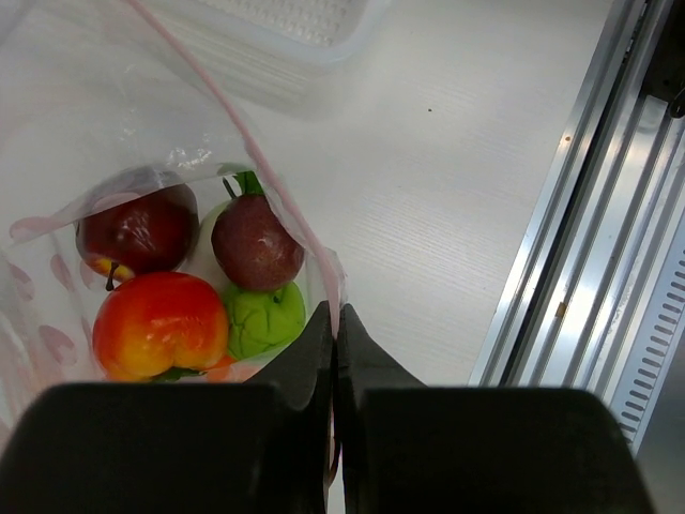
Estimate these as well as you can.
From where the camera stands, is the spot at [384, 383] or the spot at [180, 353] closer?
spot at [384, 383]
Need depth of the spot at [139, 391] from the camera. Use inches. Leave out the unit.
1.3
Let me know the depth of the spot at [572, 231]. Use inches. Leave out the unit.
15.4
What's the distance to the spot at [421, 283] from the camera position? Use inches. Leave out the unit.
15.3
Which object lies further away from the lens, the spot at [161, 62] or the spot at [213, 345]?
spot at [161, 62]
